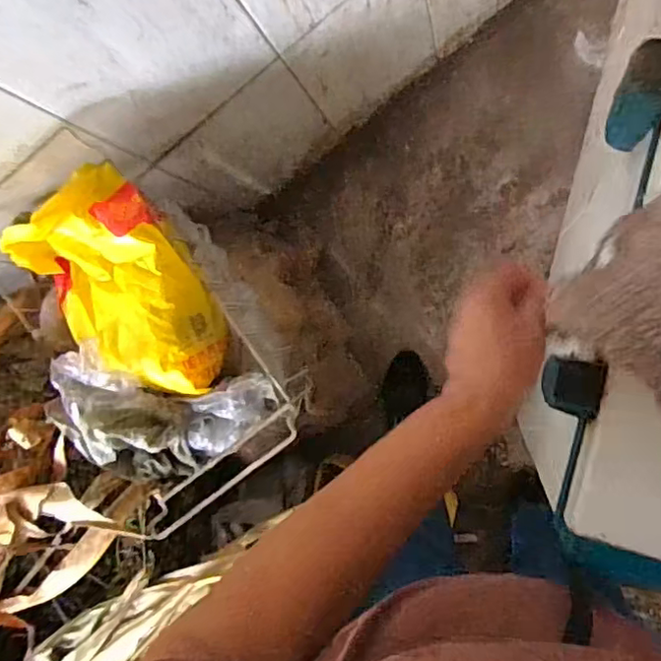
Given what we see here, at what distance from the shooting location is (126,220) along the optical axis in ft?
2.474

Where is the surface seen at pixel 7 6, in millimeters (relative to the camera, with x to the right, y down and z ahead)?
(-299, -305, 609)

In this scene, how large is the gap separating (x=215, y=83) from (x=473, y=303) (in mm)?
650

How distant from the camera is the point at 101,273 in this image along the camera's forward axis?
795 mm

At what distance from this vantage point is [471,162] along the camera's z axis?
4.068 feet

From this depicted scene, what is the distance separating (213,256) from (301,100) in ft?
1.185

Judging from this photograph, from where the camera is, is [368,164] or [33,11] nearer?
[33,11]

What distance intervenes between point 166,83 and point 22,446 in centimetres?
49.6

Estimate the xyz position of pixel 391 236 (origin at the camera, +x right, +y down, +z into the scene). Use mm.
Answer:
(136, -198, 1275)

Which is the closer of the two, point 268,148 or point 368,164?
point 268,148

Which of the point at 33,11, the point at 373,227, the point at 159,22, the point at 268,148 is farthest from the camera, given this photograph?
the point at 373,227

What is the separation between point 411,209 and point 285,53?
0.453 metres

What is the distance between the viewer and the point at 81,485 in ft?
2.592

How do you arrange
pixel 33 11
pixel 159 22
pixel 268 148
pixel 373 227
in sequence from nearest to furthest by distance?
pixel 33 11 < pixel 159 22 < pixel 268 148 < pixel 373 227

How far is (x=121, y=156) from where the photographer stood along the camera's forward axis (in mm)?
875

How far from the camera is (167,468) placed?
0.827 metres

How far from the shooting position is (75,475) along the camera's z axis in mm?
789

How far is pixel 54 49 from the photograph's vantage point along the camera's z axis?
0.691 metres

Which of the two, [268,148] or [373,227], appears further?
[373,227]

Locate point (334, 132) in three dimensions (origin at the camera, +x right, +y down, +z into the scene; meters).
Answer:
(0.016, -0.402, 1.243)

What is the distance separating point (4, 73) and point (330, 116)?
24.52 inches

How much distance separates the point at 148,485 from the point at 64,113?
0.467 meters

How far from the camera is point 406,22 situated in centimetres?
102.6
